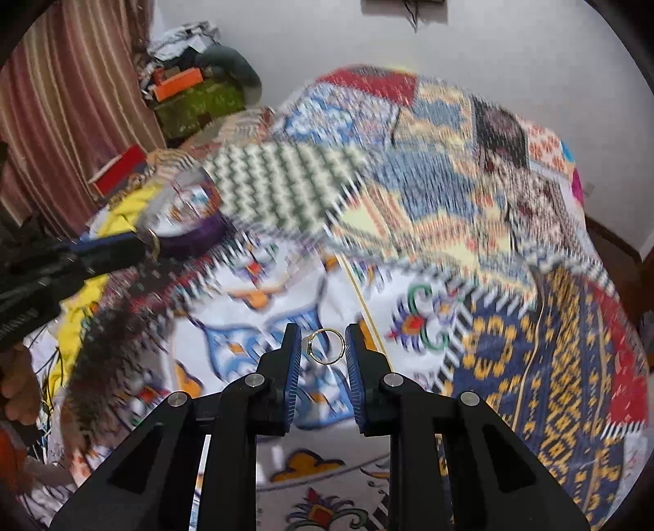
Q: camera to the spot at (277, 375) distance pls
Report lengths in cm. Round it. Number only.
A: 8
Q: camera to the blurred box at (196, 233) distance pls
Report lengths in cm. Round it. Number only.
A: 20
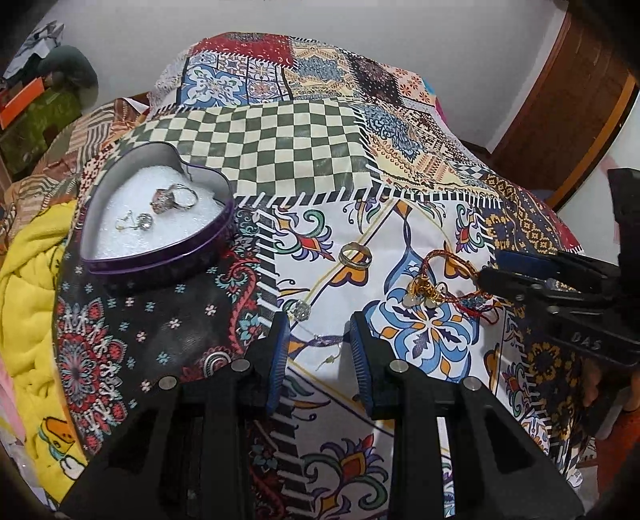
Q: camera to the small silver earring at (138, 221) distance pls
Report lengths in cm. Round it. Number only.
A: 11
Q: camera to the pink stone at (170, 198) distance pls
Report lengths in cm. Round it. Number only.
A: 12
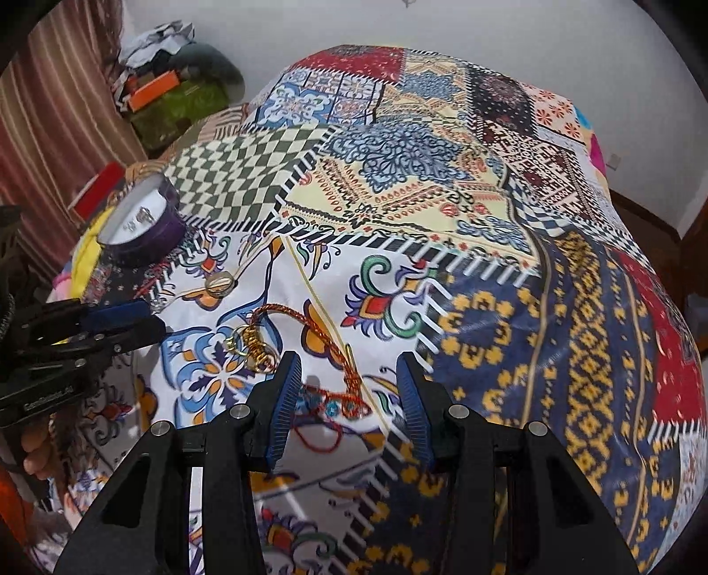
Q: camera to the spot at (274, 335) distance pls
Report lengths in cm. Round it. Number only.
A: 15
Q: camera to the spot at (357, 189) distance pls
Report lengths in cm. Round it. Number only.
A: 18
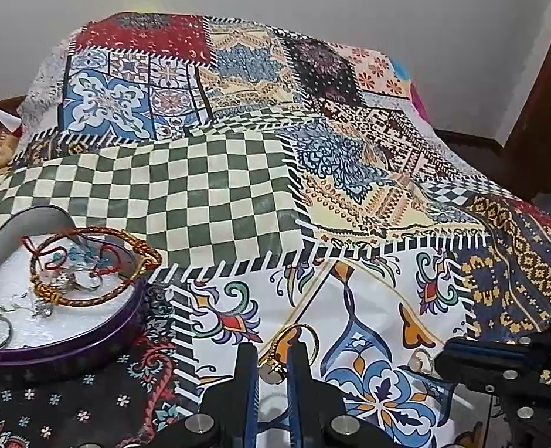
Q: camera to the spot at (37, 219) distance pls
Report lengths in cm. Round it. Number only.
A: 18
Q: camera to the spot at (239, 60) distance pls
Report lengths in cm. Round it. Number only.
A: 60
